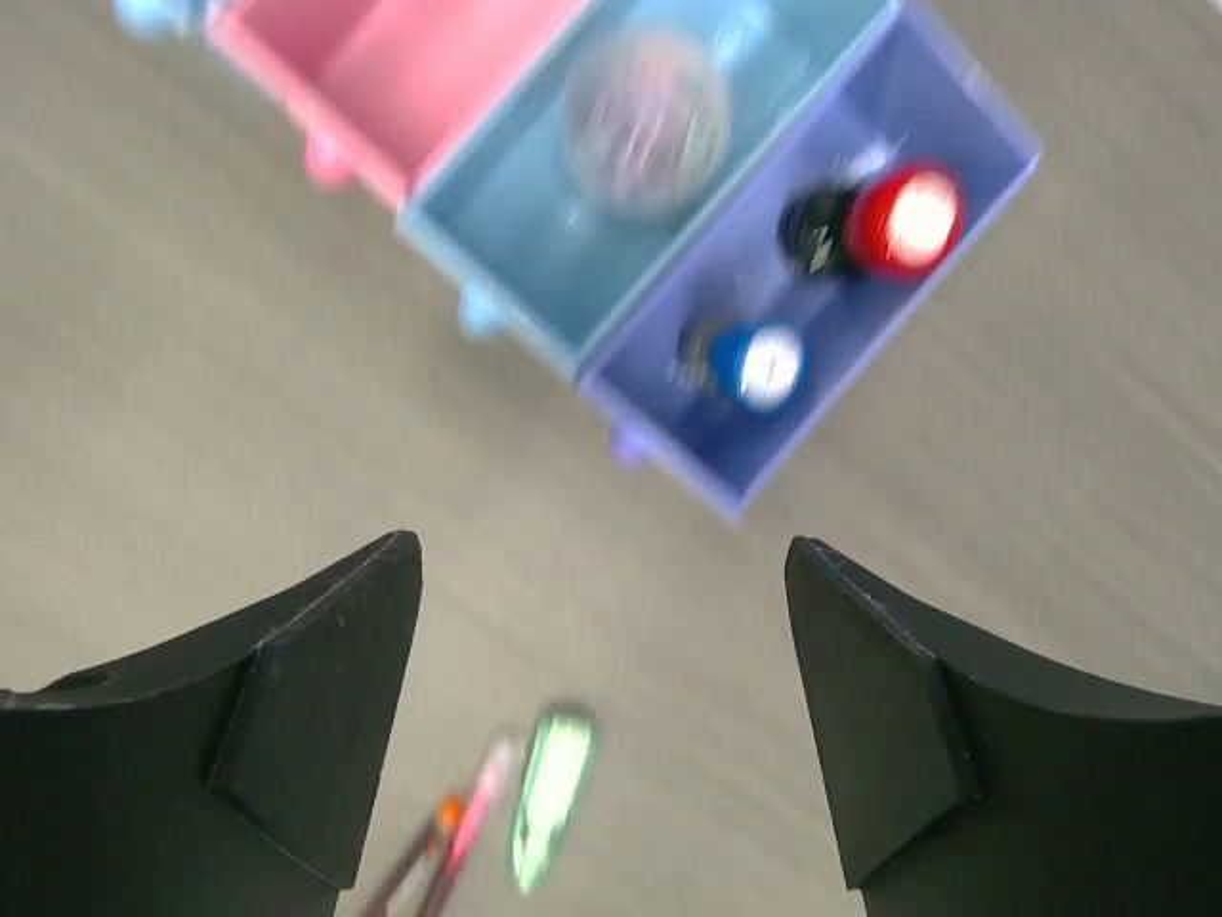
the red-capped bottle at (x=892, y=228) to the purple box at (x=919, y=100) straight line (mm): 69
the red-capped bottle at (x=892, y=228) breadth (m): 0.033
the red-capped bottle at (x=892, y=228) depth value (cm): 24.6
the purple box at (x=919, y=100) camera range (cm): 27.7
